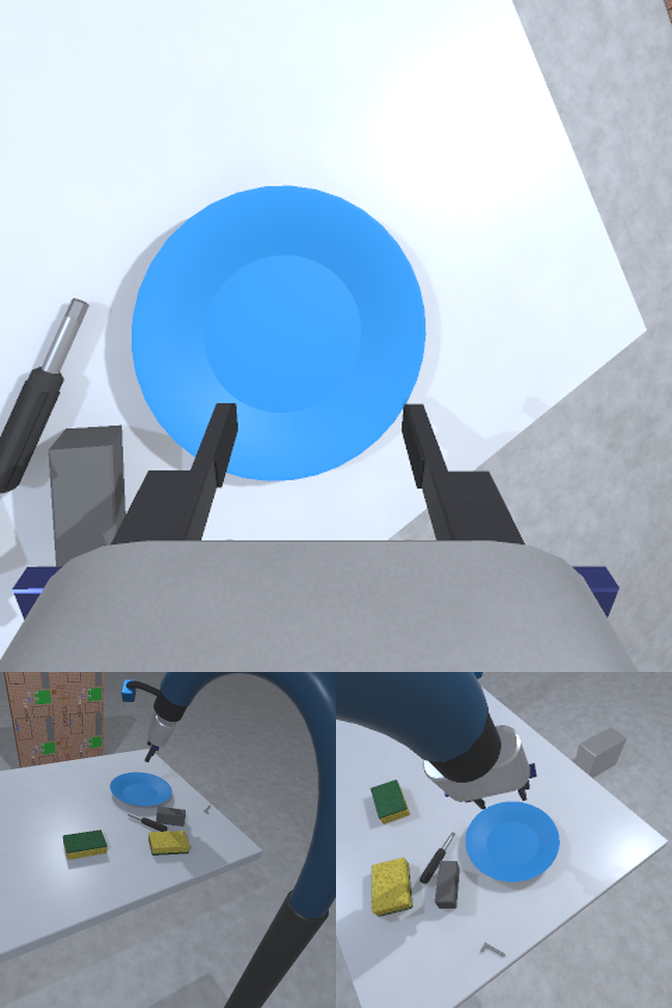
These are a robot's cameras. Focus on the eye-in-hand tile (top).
1. What's the camera's distance to the screwdriver at (x=32, y=409)? Report lengths in cm.
24.4 cm.
2. For this image, determine the depth of pixel (x=180, y=22). Report lengths in cm.
25.4 cm.
3. Could you check which is nearer to the camera, the plate at (x=281, y=331) or the block at (x=85, y=489)?
The block.
4. Estimate how far from the lens pixel (x=356, y=127) is. Report lengths in cm.
29.1 cm.
5. Is pixel (x=337, y=435) nearer than 50 cm to the camera or not? Return a boolean.
True
